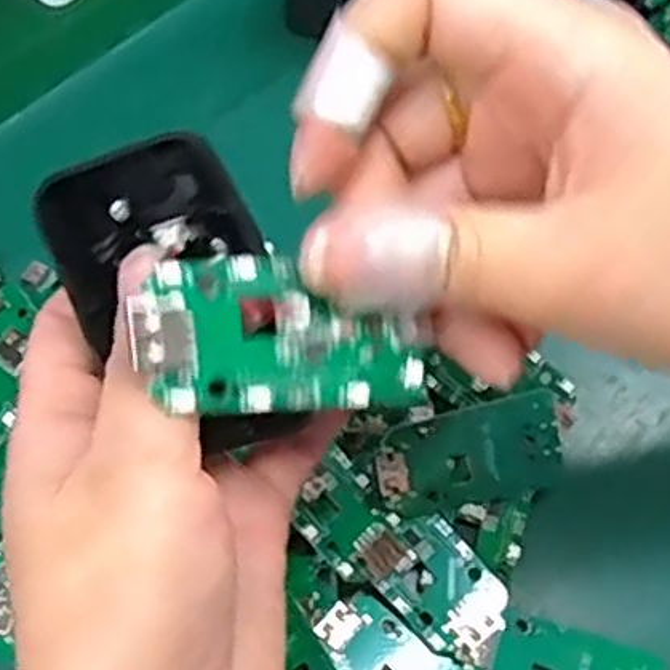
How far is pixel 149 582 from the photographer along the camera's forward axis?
6.46 inches

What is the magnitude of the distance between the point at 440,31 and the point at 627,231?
51 millimetres

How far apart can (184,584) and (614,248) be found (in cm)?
10.2

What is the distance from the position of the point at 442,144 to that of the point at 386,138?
12mm

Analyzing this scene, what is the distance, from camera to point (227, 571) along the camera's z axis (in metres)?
0.18

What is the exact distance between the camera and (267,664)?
0.628 feet

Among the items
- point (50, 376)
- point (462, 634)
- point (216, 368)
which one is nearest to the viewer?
point (216, 368)

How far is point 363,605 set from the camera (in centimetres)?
28.9

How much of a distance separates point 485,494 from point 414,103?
0.471ft

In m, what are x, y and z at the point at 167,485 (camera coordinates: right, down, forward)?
(-0.032, 0.028, 0.174)

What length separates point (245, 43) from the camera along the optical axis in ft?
1.24

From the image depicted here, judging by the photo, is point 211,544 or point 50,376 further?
point 50,376

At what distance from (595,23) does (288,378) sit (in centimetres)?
8.7

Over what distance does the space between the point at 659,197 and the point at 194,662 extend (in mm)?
120

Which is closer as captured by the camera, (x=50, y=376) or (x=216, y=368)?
(x=216, y=368)

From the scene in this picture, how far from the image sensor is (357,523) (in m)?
0.29

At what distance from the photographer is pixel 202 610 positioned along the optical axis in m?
0.17

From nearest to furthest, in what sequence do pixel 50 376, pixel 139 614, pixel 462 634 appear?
pixel 139 614 → pixel 50 376 → pixel 462 634

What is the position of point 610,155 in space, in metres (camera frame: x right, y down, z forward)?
(0.050, -0.032, 0.180)

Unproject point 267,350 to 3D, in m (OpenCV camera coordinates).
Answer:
(-0.014, 0.003, 0.190)

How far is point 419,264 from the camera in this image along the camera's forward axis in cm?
18.8

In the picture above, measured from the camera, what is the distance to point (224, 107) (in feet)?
1.25
